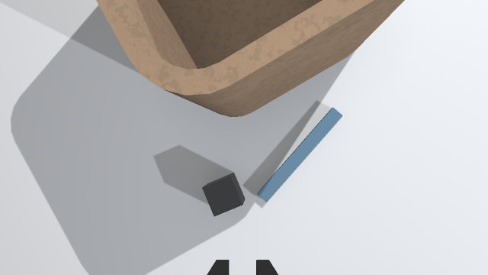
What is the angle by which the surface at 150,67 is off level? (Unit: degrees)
0

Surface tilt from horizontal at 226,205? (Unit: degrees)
0

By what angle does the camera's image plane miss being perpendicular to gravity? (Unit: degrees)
5

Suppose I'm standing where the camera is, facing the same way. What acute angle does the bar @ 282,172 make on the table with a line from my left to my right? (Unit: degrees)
49

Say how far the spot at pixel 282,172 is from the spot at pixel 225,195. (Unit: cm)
4.1

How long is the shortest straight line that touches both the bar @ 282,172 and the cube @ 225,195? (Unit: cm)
0.9

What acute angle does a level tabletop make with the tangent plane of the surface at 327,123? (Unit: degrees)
1

